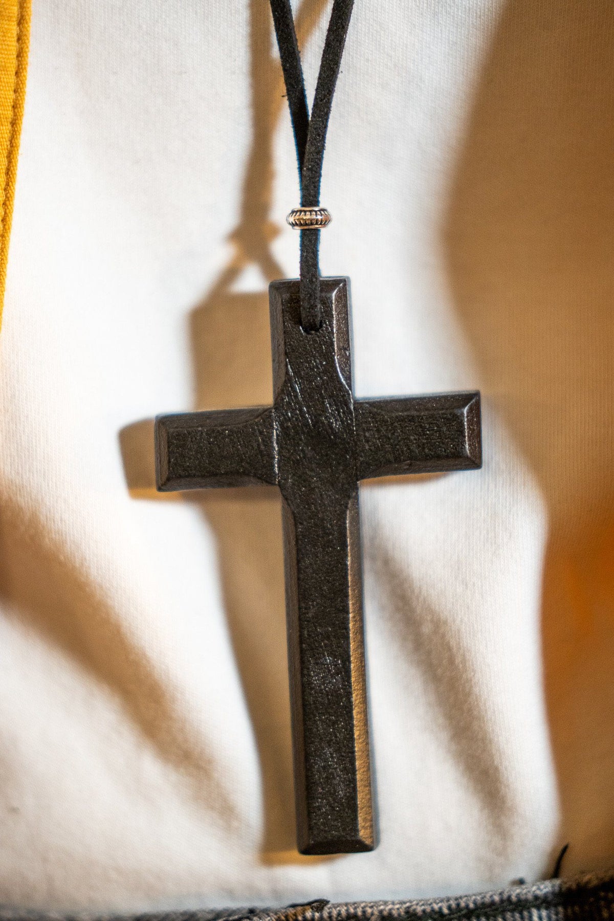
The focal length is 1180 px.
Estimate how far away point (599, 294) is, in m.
0.200
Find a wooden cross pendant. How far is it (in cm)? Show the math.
Location: (321, 531)
Edge pixels: (321, 283), (335, 849)
Apparent span = √((335 − 321)² + (849 − 283)²) = 566 px
Physical span ≈ 9.4 cm
Distance from the camera = focal length × physical span / apparent span = 1180 × 9.4 / 566 = 19.6 cm
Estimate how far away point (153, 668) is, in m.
0.209
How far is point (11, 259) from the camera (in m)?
0.204
